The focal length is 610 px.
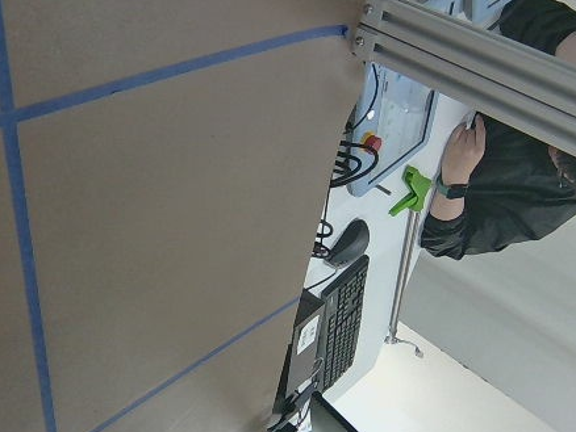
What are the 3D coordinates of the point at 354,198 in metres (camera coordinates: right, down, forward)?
(0.118, -0.030, 1.099)

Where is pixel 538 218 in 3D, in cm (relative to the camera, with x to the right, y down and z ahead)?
(58.4, 0.8, 146.7)

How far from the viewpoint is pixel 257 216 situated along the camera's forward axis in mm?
667

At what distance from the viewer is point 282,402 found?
3.941ft

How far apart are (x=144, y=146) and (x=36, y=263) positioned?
0.123 m

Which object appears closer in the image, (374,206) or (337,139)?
(337,139)

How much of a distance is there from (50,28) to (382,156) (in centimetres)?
71.4

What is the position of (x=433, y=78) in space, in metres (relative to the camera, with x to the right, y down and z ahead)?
(0.137, -0.130, 0.595)

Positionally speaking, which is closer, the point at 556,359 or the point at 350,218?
the point at 350,218

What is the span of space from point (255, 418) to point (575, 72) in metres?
0.703

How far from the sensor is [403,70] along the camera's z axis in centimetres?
61.4

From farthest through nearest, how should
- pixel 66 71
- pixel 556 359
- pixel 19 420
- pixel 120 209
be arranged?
pixel 556 359 > pixel 19 420 > pixel 120 209 > pixel 66 71

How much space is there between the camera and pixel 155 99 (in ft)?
1.535

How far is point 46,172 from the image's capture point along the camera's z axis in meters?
0.422

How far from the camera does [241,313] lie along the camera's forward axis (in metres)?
0.756

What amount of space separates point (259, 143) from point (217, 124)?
74mm

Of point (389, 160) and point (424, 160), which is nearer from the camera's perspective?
point (389, 160)

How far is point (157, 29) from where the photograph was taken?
0.437m

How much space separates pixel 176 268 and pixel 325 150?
226mm

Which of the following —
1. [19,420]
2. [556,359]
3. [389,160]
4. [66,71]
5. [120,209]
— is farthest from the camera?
[556,359]

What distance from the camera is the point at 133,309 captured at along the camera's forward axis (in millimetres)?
580

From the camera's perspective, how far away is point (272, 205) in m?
0.682

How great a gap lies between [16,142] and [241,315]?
0.423m
